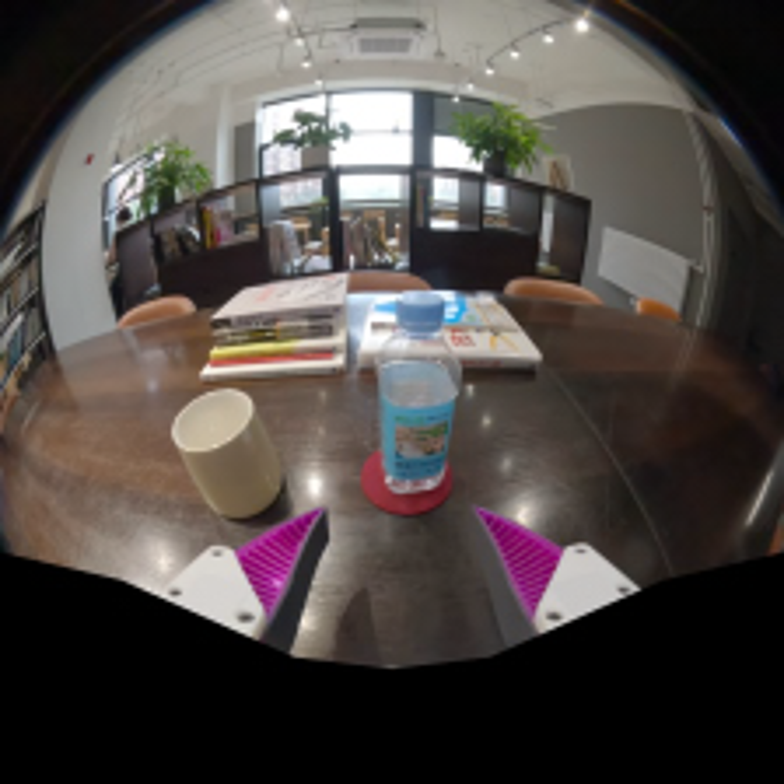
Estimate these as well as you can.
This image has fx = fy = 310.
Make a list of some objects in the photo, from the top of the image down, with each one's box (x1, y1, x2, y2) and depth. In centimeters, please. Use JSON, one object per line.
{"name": "brown chair", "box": [346, 270, 430, 294], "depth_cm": 81.0}
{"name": "book", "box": [210, 273, 346, 329], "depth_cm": 48.7}
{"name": "brown chair", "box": [504, 276, 602, 304], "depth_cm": 81.9}
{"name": "clear plastic water bottle", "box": [374, 290, 462, 494], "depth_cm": 19.8}
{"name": "brown chair", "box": [119, 294, 196, 329], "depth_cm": 75.7}
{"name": "book", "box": [371, 294, 518, 332], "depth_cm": 55.5}
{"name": "book", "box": [357, 301, 542, 371], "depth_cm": 45.5}
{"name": "book", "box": [214, 318, 340, 346], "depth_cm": 45.4}
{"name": "book", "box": [210, 340, 340, 360], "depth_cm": 44.4}
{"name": "book", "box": [200, 350, 346, 382], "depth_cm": 42.8}
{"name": "cream ceramic cup", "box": [172, 388, 284, 518], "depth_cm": 26.5}
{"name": "red round coaster", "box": [360, 452, 452, 514], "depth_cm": 28.6}

